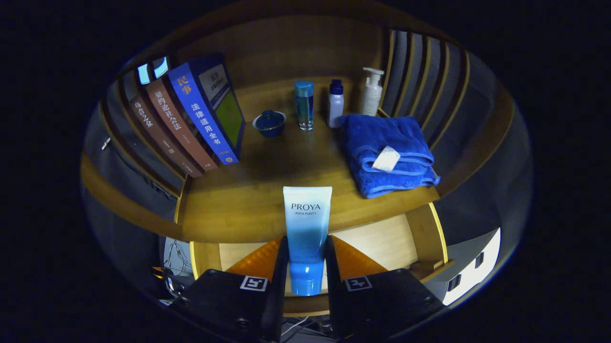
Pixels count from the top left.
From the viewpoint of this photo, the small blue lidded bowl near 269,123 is 31.1 centimeters away.
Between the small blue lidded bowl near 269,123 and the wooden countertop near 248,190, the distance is 16.7 centimeters.
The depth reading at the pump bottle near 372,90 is 27.0 centimeters.
